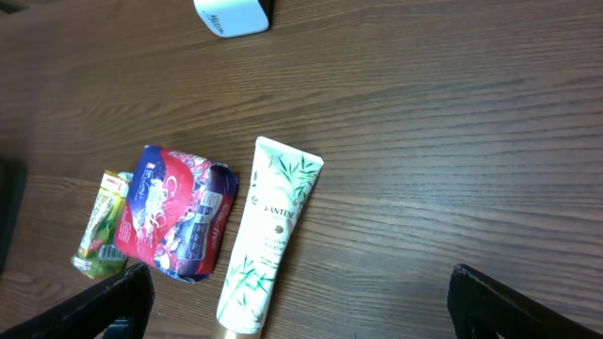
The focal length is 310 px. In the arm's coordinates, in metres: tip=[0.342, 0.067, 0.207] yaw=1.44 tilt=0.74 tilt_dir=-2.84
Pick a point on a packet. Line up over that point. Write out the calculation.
Packet: at (185, 185)
Going straight down, the gripper lands at: (381, 252)
Offset right in the picture ≈ -0.187 m
Offset up in the picture ≈ 0.066 m
Picture right, in the arm's axes = (cos(yaw), sin(yaw)) = (cos(1.44), sin(1.44)) = (0.130, 0.991)
Picture up, in the arm's axes = (-sin(yaw), cos(yaw)) = (-0.991, 0.130)
Move = offset right * picture right + offset up * picture up = -0.187 * (0.130, 0.991) + 0.066 * (-0.991, 0.130) = (-0.090, -0.177) m
New position = tip + move = (0.342, 0.067) + (-0.090, -0.177) = (0.252, -0.110) m
Distance to move = sqrt((-0.090)^2 + (-0.177)^2) = 0.199 m
Already lined up (within 0.02 m)? 0.199 >= 0.02, so no
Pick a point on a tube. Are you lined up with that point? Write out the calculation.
Tube: at (285, 169)
Going straight down, the gripper lands at: (381, 252)
Offset right in the picture ≈ -0.083 m
Offset up in the picture ≈ 0.079 m
Picture right, in the arm's axes = (cos(yaw), sin(yaw)) = (cos(1.44), sin(1.44)) = (0.130, 0.991)
Picture up, in the arm's axes = (-sin(yaw), cos(yaw)) = (-0.991, 0.130)
Move = offset right * picture right + offset up * picture up = -0.083 * (0.130, 0.991) + 0.079 * (-0.991, 0.130) = (-0.089, -0.072) m
New position = tip + move = (0.342, 0.067) + (-0.089, -0.072) = (0.253, -0.005) m
Distance to move = sqrt((-0.089)^2 + (-0.072)^2) = 0.114 m
Lined up (within 0.02 m)? 0.114 >= 0.02, so no
